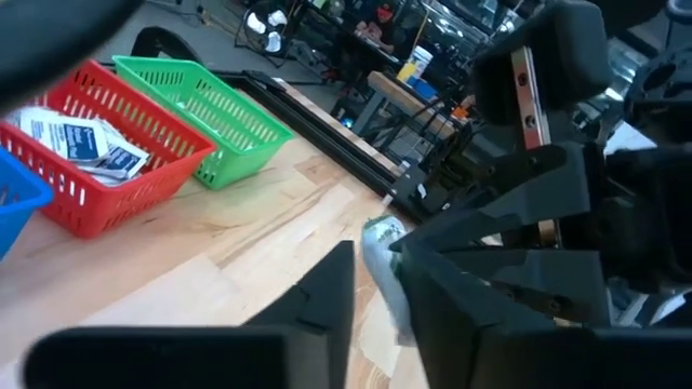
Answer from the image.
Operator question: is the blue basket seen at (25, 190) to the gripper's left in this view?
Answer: Yep.
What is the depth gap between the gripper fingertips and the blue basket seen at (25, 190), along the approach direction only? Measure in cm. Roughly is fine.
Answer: 7
